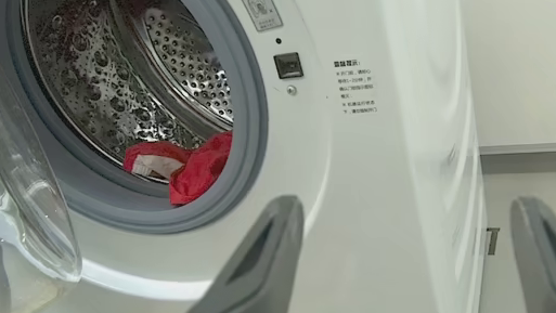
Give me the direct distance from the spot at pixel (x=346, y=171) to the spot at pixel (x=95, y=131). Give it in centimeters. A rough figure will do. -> 36
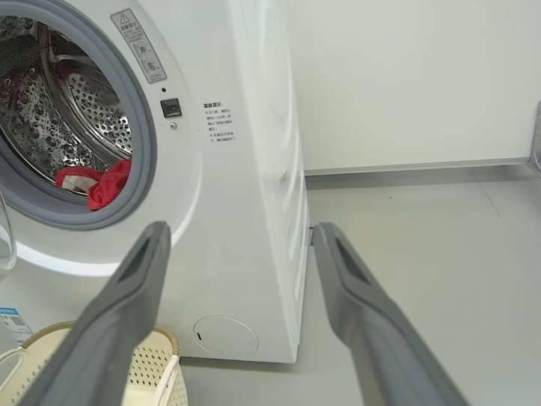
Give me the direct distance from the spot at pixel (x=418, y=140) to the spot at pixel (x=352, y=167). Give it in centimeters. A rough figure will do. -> 18
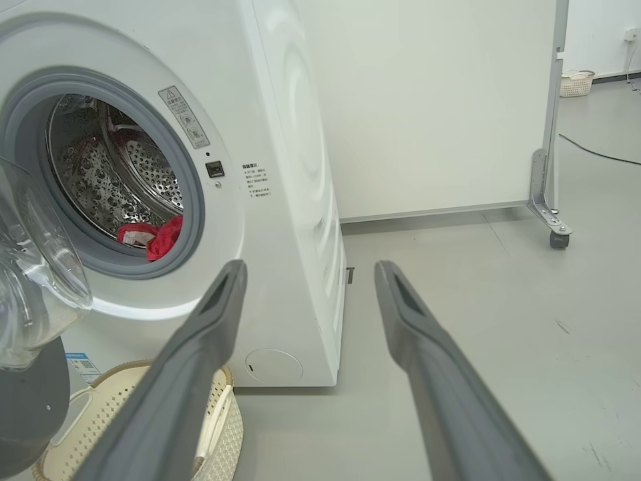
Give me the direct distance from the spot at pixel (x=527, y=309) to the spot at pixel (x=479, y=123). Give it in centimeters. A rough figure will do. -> 51
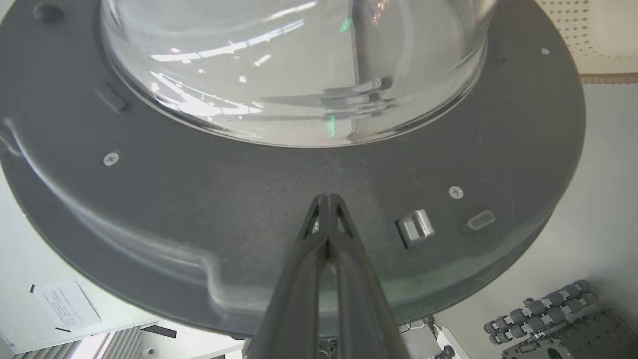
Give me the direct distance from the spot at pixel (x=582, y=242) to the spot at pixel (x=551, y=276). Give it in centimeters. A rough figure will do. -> 10
